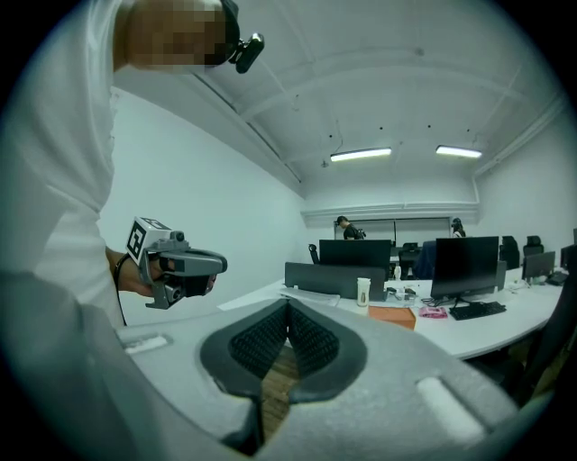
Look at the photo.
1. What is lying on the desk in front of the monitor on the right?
A black keyboard.
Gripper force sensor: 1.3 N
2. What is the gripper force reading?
1.3 N.
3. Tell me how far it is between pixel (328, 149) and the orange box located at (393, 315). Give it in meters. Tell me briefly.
~3.25 metres
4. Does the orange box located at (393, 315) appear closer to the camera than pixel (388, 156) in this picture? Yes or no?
yes
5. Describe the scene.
A fisheye view shows a white-walled office with long white desks, monitors and chairs. A person in white stands at the left holding a gripper-like device, and other people are in the background. The jaws of another gripper are at the bottom of the view.
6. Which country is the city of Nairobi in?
Nairobi is in Kenya.
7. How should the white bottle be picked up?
Grip it gently around the sides and keep it upright.
